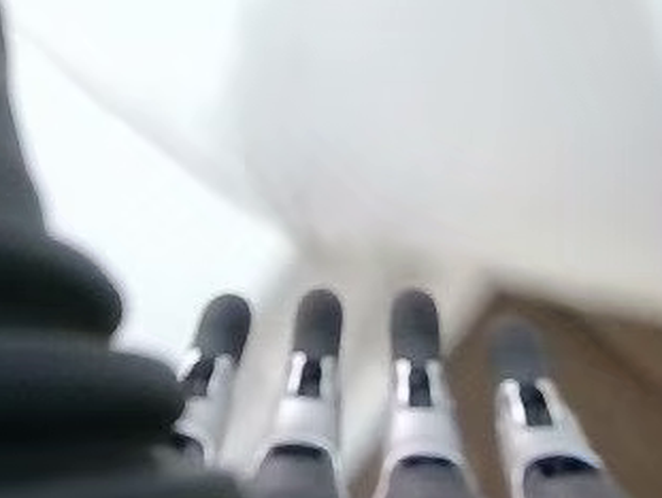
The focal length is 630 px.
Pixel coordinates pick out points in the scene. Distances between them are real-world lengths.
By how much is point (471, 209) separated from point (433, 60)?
0.059m

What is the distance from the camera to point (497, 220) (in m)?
0.241

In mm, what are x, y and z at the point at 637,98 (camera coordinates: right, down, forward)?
(96, -47, 197)

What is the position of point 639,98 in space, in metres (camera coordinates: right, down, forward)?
(0.097, -0.047, 0.197)

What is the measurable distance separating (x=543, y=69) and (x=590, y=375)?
0.700ft

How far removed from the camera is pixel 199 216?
36.3 cm

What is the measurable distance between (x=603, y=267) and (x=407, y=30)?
116 millimetres

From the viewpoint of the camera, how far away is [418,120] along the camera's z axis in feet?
0.752

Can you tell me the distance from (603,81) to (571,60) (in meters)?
0.012

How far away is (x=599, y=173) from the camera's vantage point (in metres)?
0.215

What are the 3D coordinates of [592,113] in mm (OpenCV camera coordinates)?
(85, -44, 204)

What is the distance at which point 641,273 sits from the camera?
0.782ft

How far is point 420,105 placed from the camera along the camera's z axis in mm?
226

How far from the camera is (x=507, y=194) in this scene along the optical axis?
0.232m

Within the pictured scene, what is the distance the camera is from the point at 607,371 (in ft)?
1.154

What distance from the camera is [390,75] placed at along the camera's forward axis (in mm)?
226

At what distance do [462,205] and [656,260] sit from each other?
0.237ft
